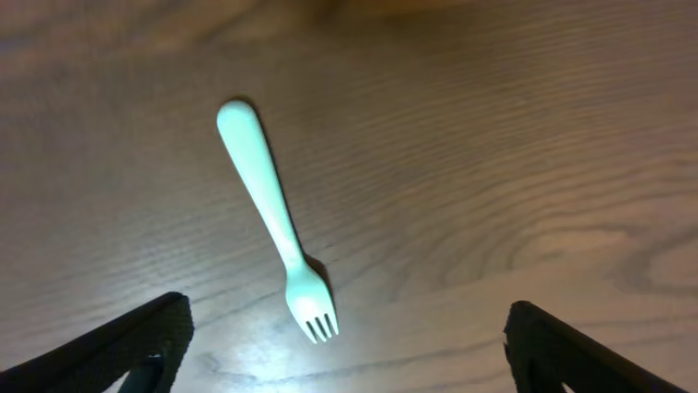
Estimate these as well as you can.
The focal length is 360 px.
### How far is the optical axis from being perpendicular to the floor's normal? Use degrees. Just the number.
76

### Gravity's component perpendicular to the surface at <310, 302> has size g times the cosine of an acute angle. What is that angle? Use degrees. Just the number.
3

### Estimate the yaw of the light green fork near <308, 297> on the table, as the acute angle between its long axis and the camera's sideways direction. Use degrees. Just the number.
71

